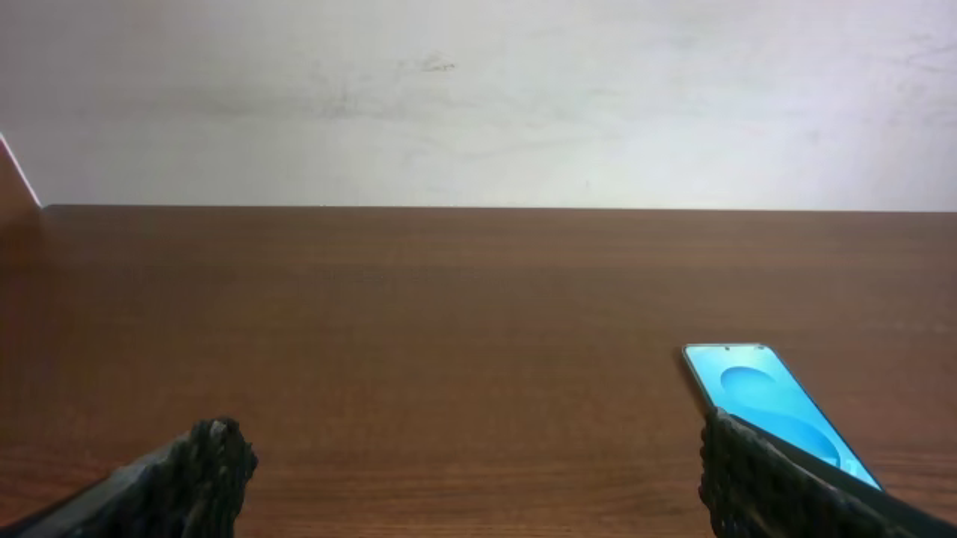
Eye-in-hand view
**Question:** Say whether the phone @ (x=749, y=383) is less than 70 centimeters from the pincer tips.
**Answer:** yes

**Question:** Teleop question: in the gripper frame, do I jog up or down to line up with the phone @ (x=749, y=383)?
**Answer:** down

